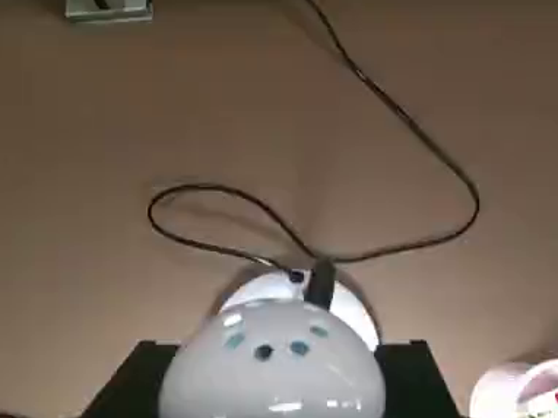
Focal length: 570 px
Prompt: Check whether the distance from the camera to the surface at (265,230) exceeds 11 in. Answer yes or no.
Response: Yes

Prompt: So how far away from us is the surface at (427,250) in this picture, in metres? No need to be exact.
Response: Roughly 0.50 m

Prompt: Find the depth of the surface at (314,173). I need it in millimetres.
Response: Roughly 518 mm

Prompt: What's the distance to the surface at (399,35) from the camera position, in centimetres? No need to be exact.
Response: Roughly 55 cm

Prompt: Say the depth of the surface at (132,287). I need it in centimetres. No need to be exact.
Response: Roughly 50 cm

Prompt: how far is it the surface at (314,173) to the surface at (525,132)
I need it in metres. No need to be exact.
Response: Roughly 0.21 m

